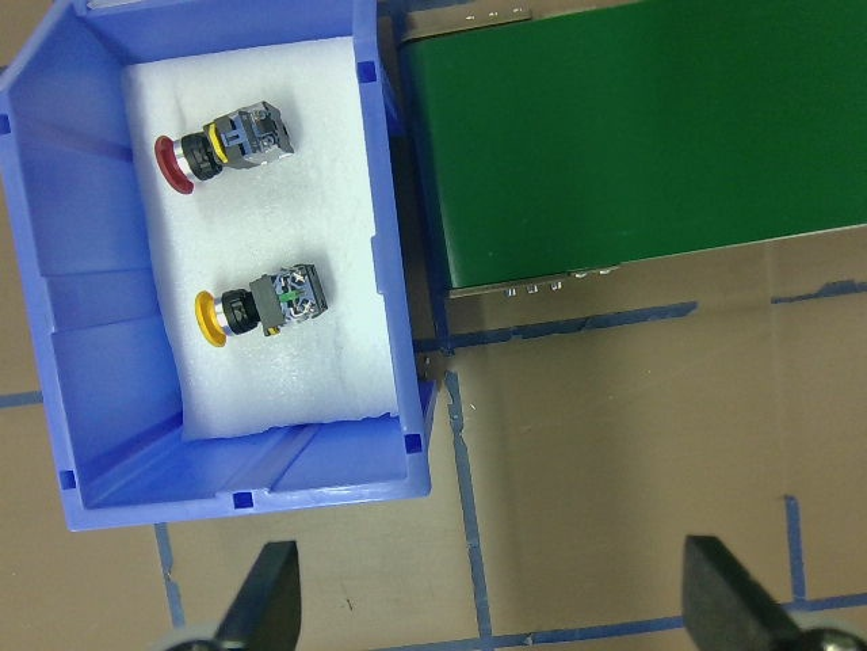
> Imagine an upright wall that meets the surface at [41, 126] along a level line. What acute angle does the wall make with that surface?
Around 6 degrees.
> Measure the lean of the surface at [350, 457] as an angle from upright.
Around 4 degrees.
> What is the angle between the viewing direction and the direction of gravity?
Around 8 degrees.
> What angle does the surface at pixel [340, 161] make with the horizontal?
Around 2 degrees.
